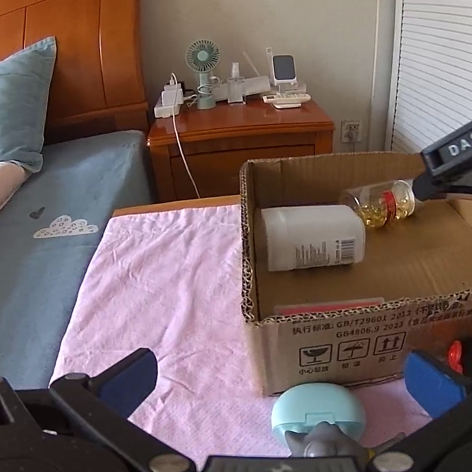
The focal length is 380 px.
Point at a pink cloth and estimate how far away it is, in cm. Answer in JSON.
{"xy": [162, 281], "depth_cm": 35.2}
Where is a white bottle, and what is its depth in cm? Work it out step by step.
Location: (321, 235)
Edge pixels: (266, 240), (365, 230)
Apparent span = √((365 − 266)² + (240 − 230)²) = 100 px
True span ≈ 8.3 cm
Distance = focal length × true span ÷ apparent span = 380 × 8.3 ÷ 100 = 31.5 cm
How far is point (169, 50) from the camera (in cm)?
104.8
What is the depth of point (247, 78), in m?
1.165
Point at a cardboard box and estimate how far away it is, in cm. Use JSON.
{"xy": [463, 267], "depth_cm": 33.0}
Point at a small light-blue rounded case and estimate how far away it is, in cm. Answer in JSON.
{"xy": [304, 406], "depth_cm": 22.5}
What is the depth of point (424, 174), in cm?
24.8
